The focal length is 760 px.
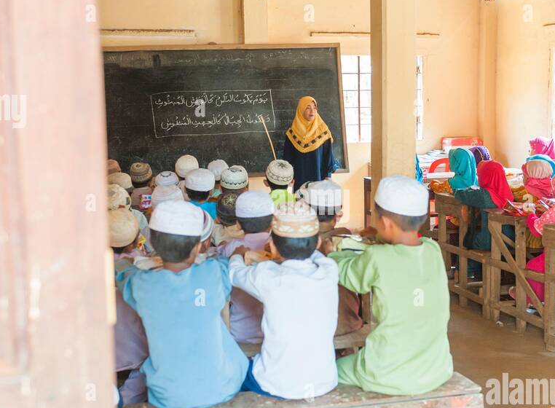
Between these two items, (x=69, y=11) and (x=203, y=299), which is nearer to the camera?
(x=69, y=11)

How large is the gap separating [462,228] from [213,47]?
3.18 metres

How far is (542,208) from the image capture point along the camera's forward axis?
4.74 meters

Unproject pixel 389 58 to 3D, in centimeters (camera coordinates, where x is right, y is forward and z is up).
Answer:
(60, 407, 77)

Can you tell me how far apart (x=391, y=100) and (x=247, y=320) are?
5.19ft

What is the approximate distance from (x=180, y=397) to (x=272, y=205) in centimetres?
126

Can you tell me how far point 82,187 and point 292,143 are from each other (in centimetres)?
531

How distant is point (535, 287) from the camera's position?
15.8 feet

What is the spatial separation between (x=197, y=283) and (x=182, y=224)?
0.63 ft

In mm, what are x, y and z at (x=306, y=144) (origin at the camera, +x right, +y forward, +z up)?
(239, 6285, 486)

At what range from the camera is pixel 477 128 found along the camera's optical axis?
10.1 m

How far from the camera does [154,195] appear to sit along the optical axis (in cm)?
448

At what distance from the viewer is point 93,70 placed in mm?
1108

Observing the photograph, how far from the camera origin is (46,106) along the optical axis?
3.55 feet

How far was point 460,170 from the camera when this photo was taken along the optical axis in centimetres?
568

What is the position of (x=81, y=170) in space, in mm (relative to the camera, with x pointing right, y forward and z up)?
(-280, 1109, 47)

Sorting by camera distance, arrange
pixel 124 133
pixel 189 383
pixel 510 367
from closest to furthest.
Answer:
1. pixel 189 383
2. pixel 510 367
3. pixel 124 133

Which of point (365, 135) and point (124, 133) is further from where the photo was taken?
point (365, 135)

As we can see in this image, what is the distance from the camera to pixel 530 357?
4205 millimetres

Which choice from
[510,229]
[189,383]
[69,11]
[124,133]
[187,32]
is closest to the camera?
[69,11]

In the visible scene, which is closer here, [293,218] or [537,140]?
[293,218]

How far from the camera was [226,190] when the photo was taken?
4.39 metres

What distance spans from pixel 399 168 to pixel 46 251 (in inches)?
125
